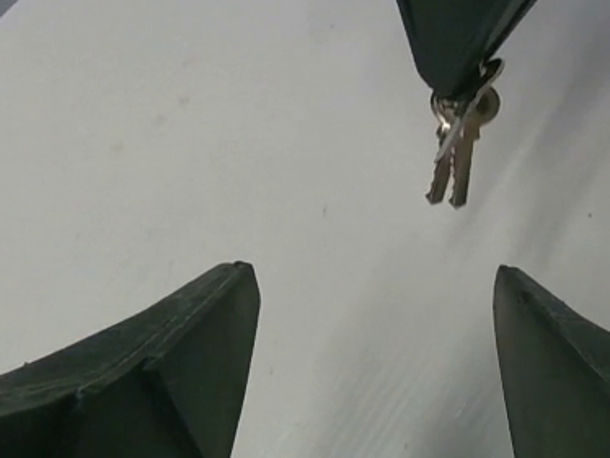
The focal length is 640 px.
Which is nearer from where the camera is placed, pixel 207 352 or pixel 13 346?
pixel 207 352

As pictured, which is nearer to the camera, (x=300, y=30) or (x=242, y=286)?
(x=242, y=286)

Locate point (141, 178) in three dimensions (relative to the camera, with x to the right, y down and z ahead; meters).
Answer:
(-0.086, -0.027, 0.354)

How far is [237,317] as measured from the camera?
13.6cm

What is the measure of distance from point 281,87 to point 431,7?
17.5 cm

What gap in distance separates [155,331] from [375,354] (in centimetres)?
14.5

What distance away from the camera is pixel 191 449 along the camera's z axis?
0.109 metres

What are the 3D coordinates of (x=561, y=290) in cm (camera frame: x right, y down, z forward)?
(8.9, 2.2, 21.3)

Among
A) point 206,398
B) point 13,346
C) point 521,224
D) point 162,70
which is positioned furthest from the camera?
point 162,70

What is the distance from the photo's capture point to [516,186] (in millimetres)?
241

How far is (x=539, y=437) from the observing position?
94 millimetres

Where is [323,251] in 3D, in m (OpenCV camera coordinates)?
(0.009, 0.009, 0.272)

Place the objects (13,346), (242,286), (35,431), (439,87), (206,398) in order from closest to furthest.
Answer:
1. (35,431)
2. (206,398)
3. (242,286)
4. (439,87)
5. (13,346)

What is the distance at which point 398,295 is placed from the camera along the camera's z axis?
0.244 m

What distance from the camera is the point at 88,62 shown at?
439 mm

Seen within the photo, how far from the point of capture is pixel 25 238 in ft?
1.230

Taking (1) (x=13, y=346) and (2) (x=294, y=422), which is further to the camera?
(1) (x=13, y=346)

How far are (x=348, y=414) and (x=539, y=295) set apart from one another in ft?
0.431

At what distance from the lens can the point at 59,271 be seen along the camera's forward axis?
347 mm

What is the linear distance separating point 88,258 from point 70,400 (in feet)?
0.908

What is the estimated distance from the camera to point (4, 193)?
407 mm

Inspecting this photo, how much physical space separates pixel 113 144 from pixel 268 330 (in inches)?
6.83

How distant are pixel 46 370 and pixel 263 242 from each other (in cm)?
20.1
